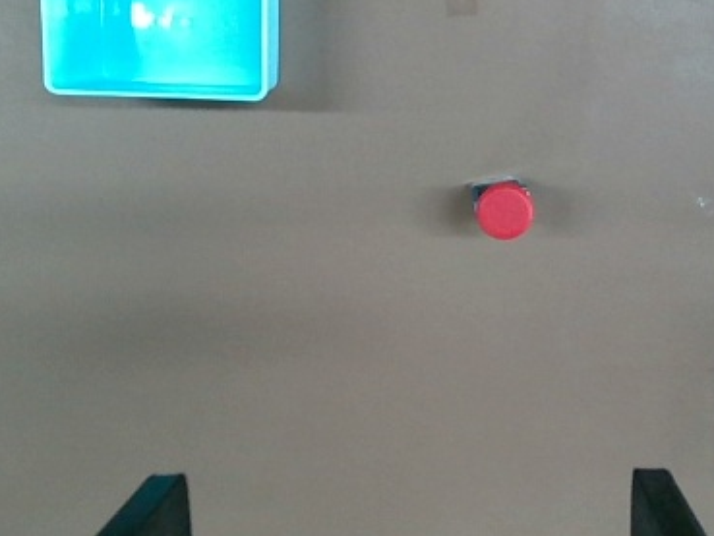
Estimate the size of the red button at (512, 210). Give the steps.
Physical size ≈ 3.8 cm
Opposite edges: (476, 210), (533, 210)
Apparent size = 533 - 476 = 57 px
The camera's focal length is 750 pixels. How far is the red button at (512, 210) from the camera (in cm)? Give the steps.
Distance from the camera = focal length * physical size / apparent size = 750 * 3.8 / 57 = 50.0 cm
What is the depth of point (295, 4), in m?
0.553
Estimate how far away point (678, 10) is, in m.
0.567
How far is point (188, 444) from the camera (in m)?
0.599
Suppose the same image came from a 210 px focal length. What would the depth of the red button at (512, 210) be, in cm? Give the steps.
Distance from the camera = focal length * physical size / apparent size = 210 * 3.8 / 57 = 14.0 cm
